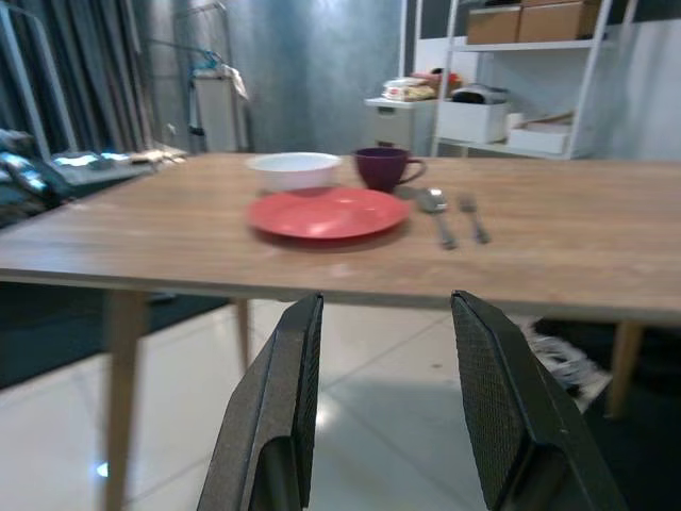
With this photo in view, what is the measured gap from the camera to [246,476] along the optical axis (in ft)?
0.20

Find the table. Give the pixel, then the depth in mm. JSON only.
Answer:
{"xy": [596, 267], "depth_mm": 432}

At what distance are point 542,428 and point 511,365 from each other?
11mm

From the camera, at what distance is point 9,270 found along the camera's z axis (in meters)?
0.46

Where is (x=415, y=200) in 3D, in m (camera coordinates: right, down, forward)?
(0.116, -0.073, 0.659)

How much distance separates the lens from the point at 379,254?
0.47 metres

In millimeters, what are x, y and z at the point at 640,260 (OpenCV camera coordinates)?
(315, 13, 447)

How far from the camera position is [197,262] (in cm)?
46.1

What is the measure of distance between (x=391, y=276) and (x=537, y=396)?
0.35 meters

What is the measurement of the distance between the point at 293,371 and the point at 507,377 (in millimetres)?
40

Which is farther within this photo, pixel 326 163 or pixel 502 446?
pixel 326 163

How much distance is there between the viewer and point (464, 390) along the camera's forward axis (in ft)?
0.32

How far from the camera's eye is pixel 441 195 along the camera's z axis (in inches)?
25.18

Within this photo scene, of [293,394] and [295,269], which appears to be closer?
[293,394]

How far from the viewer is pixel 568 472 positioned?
6.5cm

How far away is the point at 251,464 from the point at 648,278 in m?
0.47

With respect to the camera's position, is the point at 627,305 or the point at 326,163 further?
the point at 326,163

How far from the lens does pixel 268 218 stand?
0.55 meters

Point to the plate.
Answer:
(328, 213)
